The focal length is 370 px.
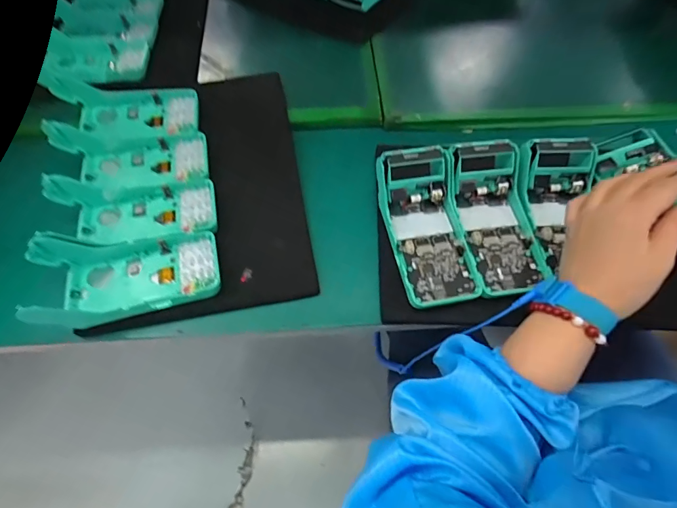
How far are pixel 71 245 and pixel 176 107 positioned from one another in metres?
0.23

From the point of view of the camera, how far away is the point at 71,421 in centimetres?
92.2

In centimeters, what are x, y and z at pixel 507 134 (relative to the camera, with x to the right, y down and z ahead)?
(24.6, -17.5, 53.7)

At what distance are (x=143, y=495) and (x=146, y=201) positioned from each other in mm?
866

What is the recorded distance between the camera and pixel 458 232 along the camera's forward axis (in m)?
0.41

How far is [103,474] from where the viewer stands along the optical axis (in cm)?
91.9

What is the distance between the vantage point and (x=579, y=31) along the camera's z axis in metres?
0.76

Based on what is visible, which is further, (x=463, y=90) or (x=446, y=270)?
(x=463, y=90)

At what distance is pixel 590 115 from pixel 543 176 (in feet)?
0.65

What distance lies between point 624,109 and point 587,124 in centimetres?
4.5

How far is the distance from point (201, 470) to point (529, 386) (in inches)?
37.58

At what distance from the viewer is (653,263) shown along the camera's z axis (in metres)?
0.30

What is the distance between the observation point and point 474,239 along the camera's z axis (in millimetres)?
406

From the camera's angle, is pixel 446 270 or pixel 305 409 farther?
pixel 305 409

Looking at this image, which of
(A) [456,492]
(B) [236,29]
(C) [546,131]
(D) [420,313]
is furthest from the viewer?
(B) [236,29]

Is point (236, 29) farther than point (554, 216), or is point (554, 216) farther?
point (236, 29)

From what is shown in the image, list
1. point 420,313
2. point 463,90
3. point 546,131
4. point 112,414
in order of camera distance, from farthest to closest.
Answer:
point 112,414
point 463,90
point 546,131
point 420,313

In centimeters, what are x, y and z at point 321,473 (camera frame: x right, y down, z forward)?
(-4.5, 56.7, 95.2)

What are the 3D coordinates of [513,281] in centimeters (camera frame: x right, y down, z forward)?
(18.0, 2.8, 37.7)

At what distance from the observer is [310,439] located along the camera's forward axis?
0.98 m

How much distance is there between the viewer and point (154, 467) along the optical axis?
94.7cm

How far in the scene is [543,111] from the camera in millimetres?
519

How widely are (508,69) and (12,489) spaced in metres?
1.51
